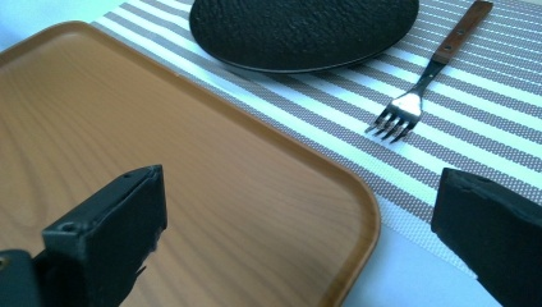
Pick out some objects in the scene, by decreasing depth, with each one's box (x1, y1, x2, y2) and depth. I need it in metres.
- black plate: [189, 0, 419, 73]; 0.254 m
- fork with wooden handle: [366, 1, 492, 143]; 0.198 m
- striped placemat: [93, 0, 542, 274]; 0.194 m
- brown wooden tray: [0, 23, 380, 306]; 0.164 m

